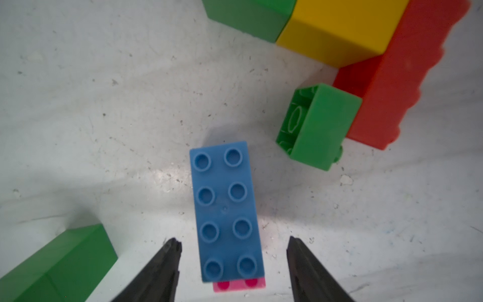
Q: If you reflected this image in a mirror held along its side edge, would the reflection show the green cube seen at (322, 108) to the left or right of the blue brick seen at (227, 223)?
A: Left.
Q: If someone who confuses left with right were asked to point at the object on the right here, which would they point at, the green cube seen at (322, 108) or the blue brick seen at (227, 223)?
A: The blue brick.
